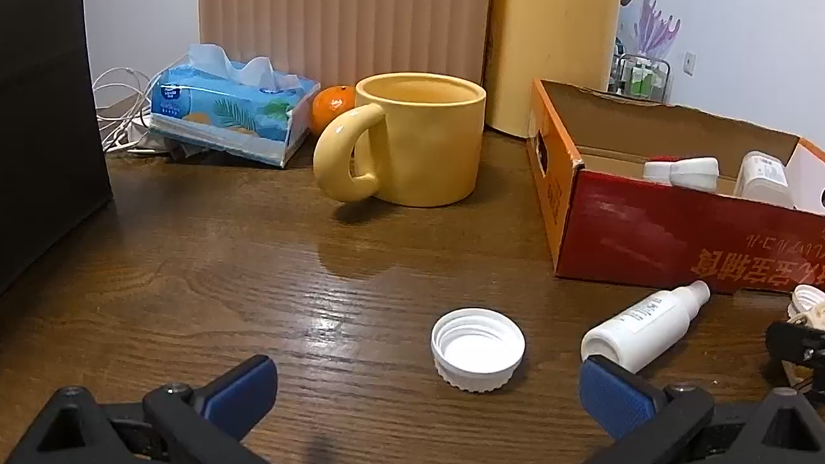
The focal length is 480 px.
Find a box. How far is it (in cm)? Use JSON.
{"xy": [616, 227], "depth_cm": 25.2}
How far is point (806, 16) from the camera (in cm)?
89.3
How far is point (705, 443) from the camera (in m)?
0.081
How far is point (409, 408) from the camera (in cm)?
19.3
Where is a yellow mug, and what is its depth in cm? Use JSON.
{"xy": [415, 129], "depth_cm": 30.8}
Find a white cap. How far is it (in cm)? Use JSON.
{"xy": [479, 347], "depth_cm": 20.8}
